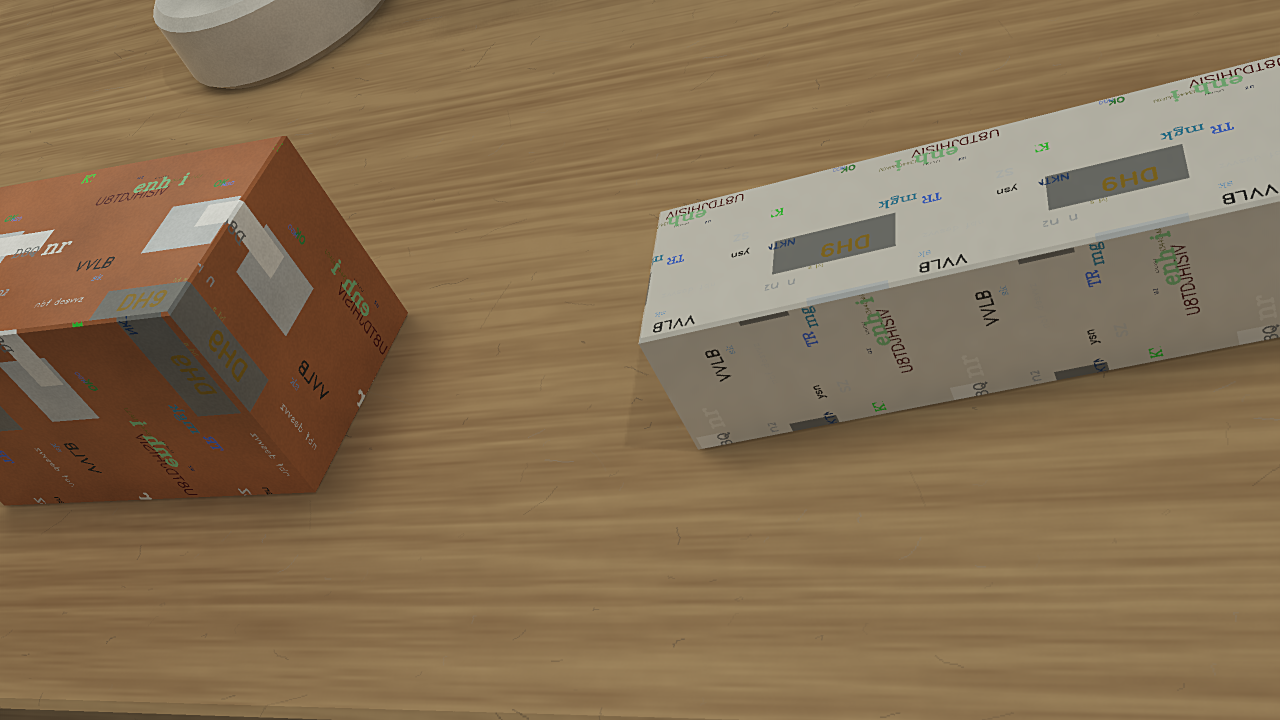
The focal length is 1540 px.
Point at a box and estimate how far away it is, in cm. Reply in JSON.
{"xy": [182, 329], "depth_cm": 37.6}
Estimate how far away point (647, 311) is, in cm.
35.1
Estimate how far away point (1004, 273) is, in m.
0.32
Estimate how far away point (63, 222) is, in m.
0.43
